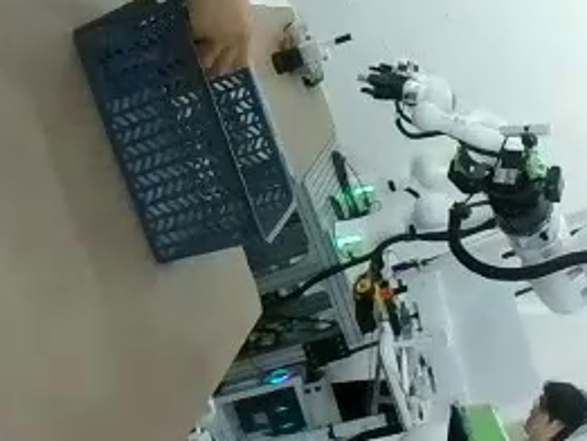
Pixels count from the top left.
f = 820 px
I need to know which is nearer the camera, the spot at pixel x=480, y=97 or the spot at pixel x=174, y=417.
spot at pixel x=174, y=417
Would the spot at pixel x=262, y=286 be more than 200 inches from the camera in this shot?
no
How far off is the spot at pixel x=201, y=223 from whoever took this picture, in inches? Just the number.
34
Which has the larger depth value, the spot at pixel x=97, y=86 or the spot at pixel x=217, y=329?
spot at pixel x=217, y=329
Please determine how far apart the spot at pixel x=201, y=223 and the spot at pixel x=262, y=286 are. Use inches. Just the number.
74
